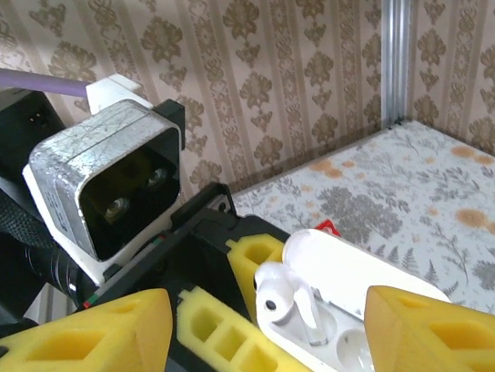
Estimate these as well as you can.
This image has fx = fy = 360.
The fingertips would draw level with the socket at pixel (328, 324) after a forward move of 13 mm.
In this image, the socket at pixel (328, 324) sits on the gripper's right.
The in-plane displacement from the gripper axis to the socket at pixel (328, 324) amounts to 20 mm right and 22 mm down.
